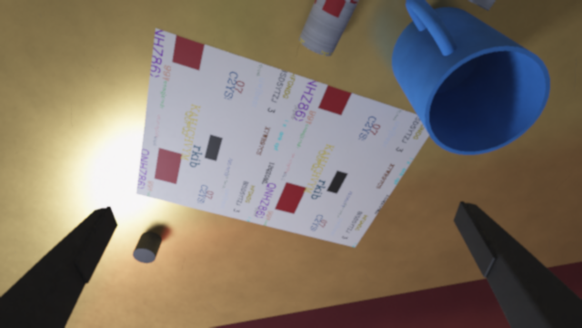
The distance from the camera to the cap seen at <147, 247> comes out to 18 inches.
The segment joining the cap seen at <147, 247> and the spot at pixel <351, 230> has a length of 10 inches.
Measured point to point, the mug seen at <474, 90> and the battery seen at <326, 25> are 6 inches apart.
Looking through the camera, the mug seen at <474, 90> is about 13 inches away.
